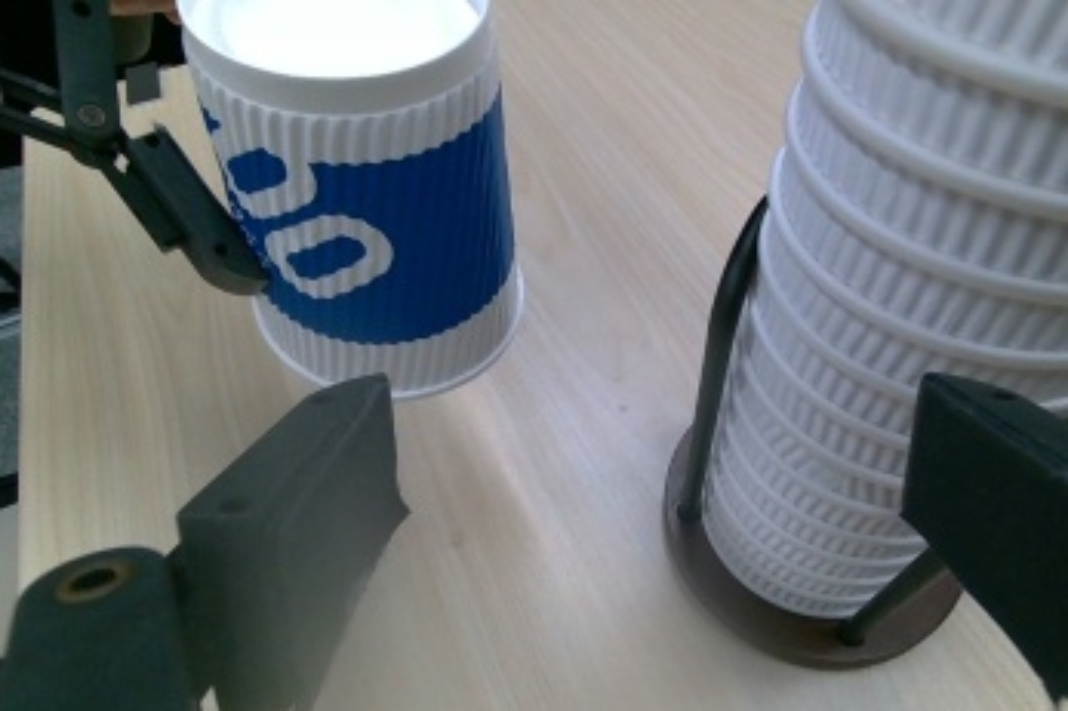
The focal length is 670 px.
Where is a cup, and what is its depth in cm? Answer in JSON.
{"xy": [349, 84], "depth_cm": 11.7}
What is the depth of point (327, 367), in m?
0.172
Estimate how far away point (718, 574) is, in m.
0.226
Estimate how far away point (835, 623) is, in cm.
21.4
